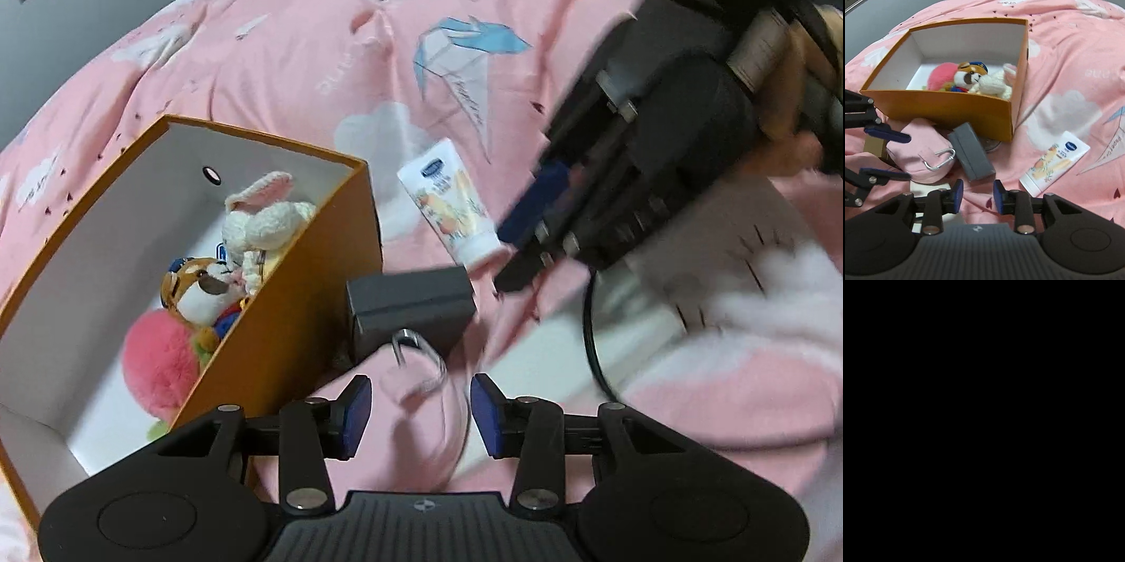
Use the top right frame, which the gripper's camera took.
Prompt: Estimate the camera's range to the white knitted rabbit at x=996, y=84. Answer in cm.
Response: 22.4

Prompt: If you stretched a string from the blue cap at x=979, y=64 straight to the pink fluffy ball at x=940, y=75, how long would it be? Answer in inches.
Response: 3.1

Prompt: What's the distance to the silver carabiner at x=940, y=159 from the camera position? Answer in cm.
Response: 20.8

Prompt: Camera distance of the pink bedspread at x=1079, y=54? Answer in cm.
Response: 26.5

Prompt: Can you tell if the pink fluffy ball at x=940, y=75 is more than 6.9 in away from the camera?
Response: Yes.

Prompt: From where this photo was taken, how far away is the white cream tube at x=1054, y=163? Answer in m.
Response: 0.224

